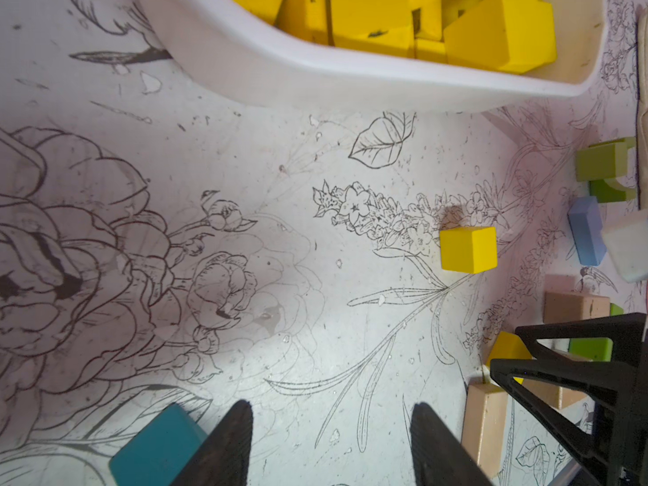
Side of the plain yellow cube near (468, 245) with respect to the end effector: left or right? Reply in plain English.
With the gripper as reference, the plain yellow cube near (468, 245) sits to the right.
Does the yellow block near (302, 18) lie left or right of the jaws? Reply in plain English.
Aligning the TCP with the yellow block near (302, 18) requires a shift to the left.
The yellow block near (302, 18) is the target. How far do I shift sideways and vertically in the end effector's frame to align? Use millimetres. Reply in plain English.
The in-plane displacement from the gripper axis to the yellow block near (302, 18) amounts to 12 millimetres to the left and 111 millimetres up.
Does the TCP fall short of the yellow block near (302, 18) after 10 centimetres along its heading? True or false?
False.
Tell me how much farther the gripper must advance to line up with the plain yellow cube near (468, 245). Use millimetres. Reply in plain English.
To be level with the plain yellow cube near (468, 245), the gripper must still advance 105 millimetres.
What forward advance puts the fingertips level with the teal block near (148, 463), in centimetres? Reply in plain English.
The along-axis distance from the fingertips to the teal block near (148, 463) works out to 0.5 centimetres.
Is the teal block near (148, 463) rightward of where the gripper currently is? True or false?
False.
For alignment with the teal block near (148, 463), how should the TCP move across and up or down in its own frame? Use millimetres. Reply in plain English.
The sideways and vertical offset from the gripper's axis to the teal block near (148, 463) is 70 millimetres to the left and 31 millimetres down.
